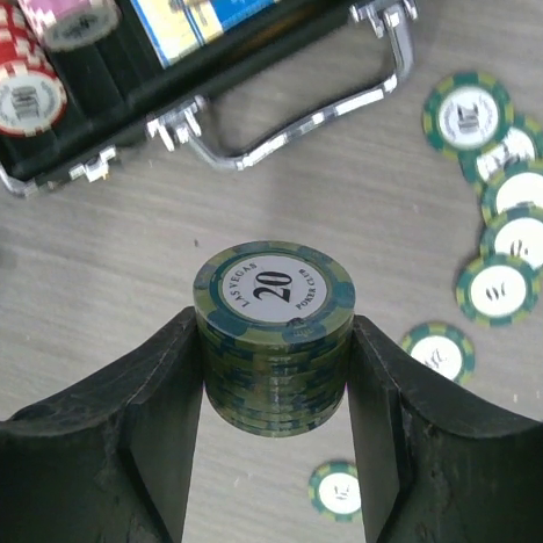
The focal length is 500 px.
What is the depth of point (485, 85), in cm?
22.9
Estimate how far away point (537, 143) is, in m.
0.23
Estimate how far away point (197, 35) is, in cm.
22.1
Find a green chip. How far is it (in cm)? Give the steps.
Location: (468, 113)
Edges: (437, 85), (497, 145)
Size in the image = sqrt((497 - 437)^2 + (145 - 85)^2) = 85 px
Real size ≈ 4.0 cm
Distance from the camera = focal length * real size / size in the image = 500 * 4.0 / 85 = 23.5 cm
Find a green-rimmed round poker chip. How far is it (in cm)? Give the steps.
Location: (522, 232)
Edges: (518, 257), (537, 208)
Size in the image = sqrt((537 - 518)^2 + (257 - 208)^2) = 53 px
Real size ≈ 2.5 cm
Distance from the camera = focal length * real size / size in the image = 500 * 2.5 / 53 = 23.6 cm
